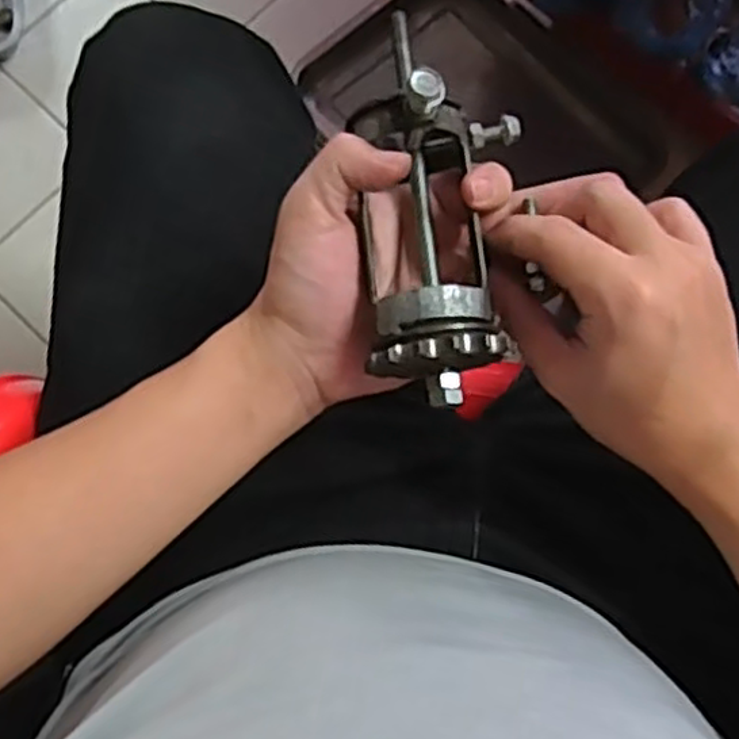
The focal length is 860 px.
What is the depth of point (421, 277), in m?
0.302
